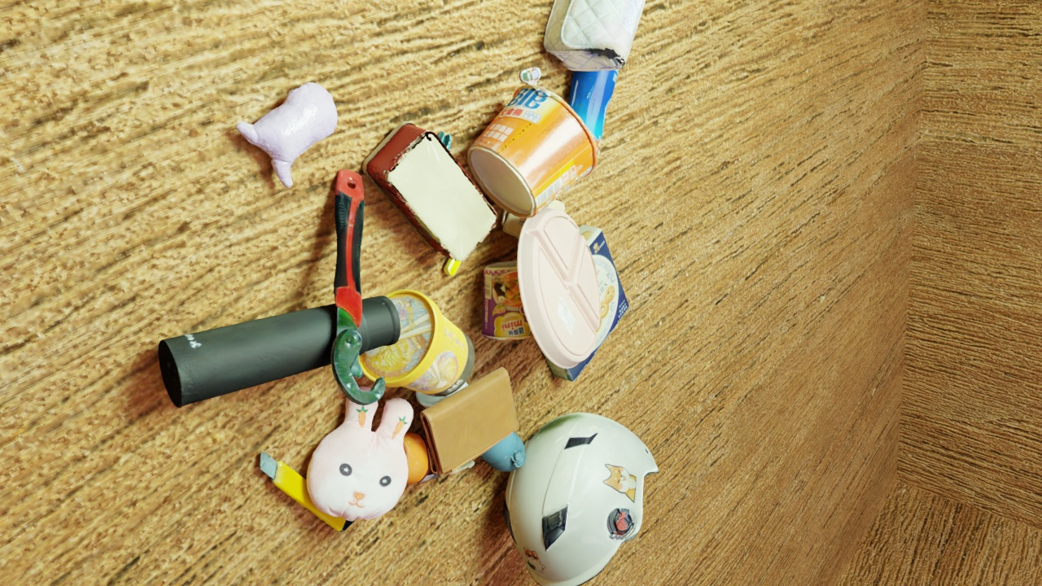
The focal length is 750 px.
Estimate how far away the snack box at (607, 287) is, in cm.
119.9
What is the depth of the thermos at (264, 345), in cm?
80.1
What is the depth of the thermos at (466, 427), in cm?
106.0
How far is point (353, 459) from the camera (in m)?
0.886
